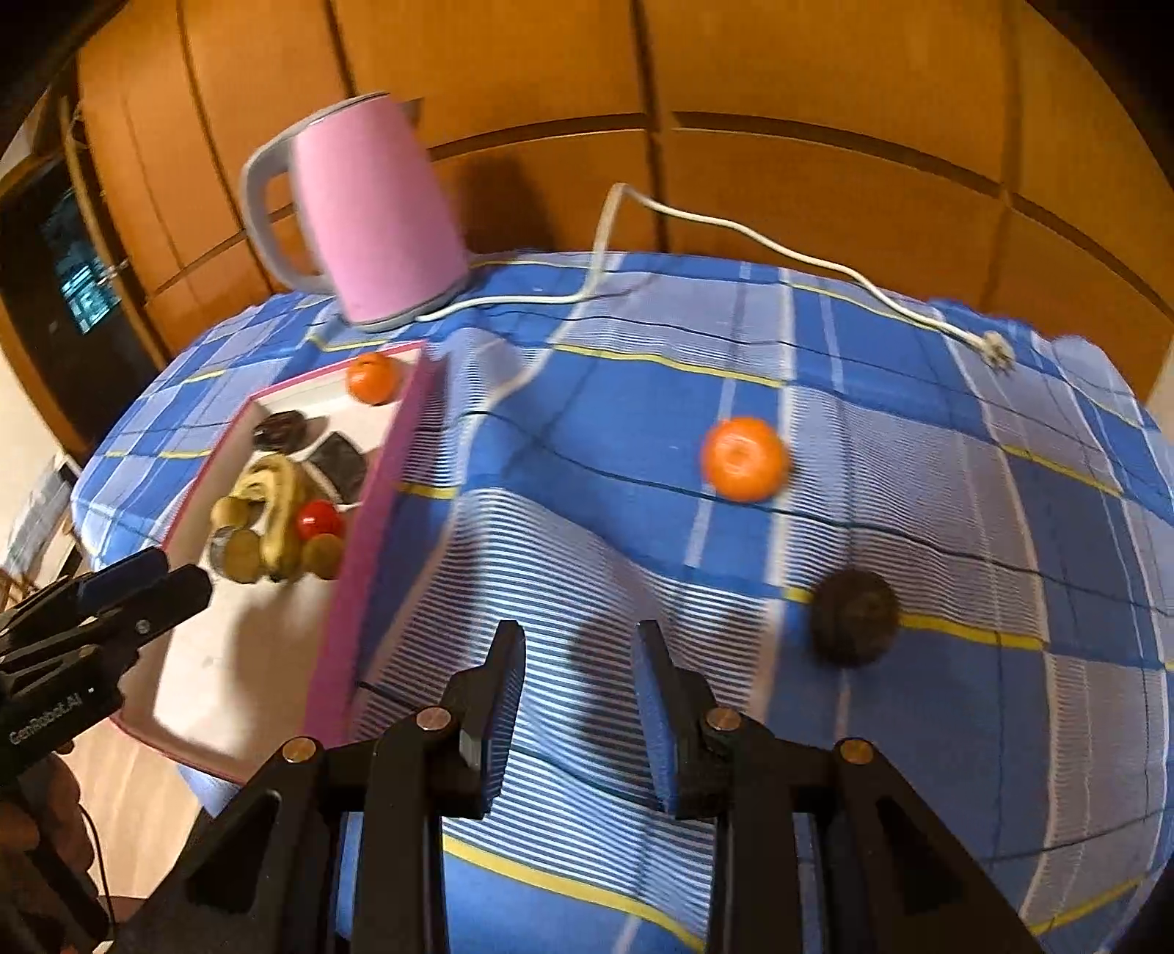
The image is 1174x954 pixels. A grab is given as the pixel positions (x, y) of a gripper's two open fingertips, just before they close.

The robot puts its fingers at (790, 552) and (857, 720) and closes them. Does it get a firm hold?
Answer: Yes

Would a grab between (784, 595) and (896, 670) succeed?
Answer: Yes

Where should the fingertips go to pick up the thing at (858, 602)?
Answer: [[795, 574], [897, 673]]

